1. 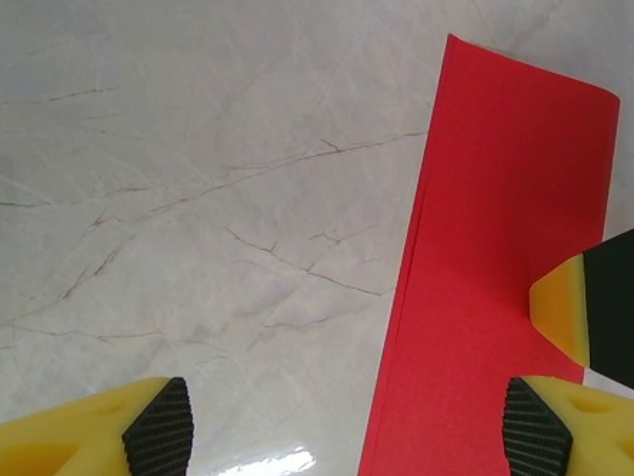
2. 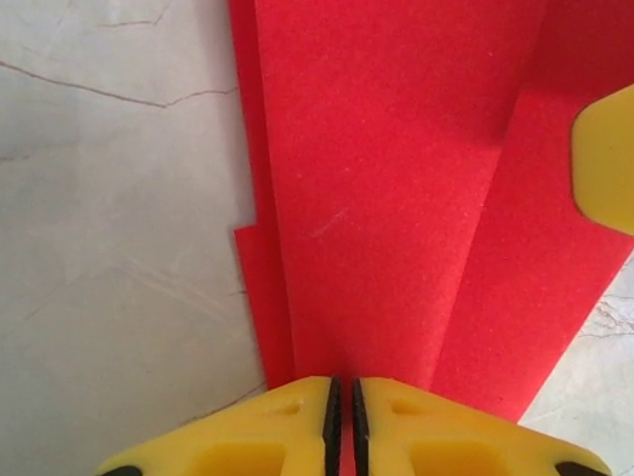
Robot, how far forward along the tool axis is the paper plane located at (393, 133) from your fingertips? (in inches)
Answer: 0.8
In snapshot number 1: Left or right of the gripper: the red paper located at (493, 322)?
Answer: right
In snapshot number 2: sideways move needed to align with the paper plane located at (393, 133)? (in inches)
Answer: right: 0.3
